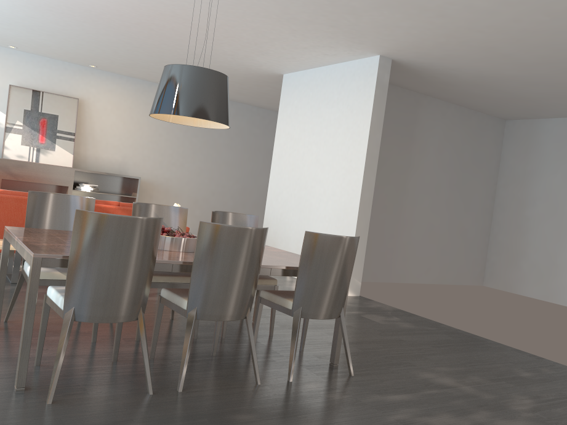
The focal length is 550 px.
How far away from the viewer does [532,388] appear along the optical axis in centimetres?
412

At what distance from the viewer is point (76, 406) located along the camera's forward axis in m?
2.72

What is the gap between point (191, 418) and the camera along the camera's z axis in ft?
9.08

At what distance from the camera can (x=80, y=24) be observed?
24.4ft

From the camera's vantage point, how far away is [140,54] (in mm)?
8795

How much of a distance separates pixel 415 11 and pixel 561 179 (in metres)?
5.41

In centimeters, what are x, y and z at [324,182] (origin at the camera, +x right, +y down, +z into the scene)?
(57, -42, 773)

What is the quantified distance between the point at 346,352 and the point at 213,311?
43.7 inches

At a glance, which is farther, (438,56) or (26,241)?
(438,56)

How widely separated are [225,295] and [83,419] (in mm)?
1003

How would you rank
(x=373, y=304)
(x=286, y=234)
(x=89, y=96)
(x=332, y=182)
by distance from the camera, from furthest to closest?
(x=89, y=96) > (x=286, y=234) > (x=332, y=182) > (x=373, y=304)

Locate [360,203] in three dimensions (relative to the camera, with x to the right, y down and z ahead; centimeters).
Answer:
(100, -11, 709)

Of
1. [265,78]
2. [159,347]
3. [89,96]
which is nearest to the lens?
[159,347]

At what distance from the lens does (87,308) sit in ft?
9.28

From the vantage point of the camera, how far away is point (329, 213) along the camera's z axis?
7.58m

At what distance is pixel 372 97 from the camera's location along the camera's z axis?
7.06 m

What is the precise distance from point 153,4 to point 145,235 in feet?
13.8

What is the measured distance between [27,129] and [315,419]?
872 cm

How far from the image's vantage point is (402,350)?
4.71 m

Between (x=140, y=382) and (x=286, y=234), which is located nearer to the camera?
(x=140, y=382)

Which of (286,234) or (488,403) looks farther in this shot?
(286,234)

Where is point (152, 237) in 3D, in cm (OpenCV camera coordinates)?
(-71, 13, 294)

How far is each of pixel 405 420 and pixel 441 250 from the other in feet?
22.4
